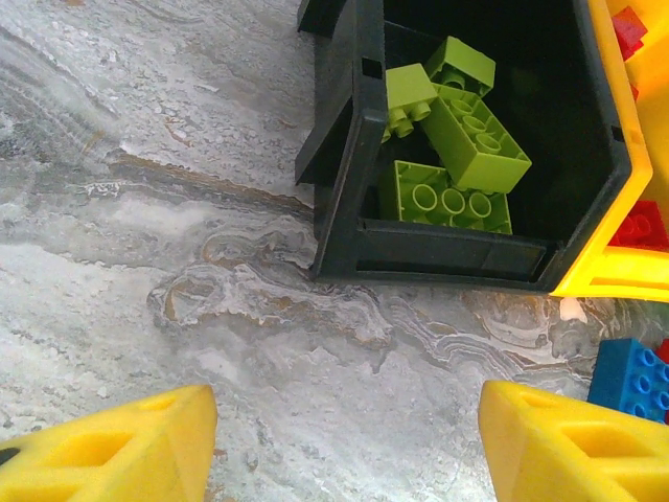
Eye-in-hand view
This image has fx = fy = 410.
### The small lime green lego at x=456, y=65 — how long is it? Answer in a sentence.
It's about 1.4 in long.

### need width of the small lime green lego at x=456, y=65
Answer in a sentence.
I'd estimate 0.9 in.

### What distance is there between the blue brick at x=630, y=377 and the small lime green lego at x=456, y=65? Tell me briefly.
Around 7.4 in, point to point.

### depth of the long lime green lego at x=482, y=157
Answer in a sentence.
The depth is 7.1 in.

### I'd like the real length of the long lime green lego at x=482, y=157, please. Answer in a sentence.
My estimate is 2.2 in.

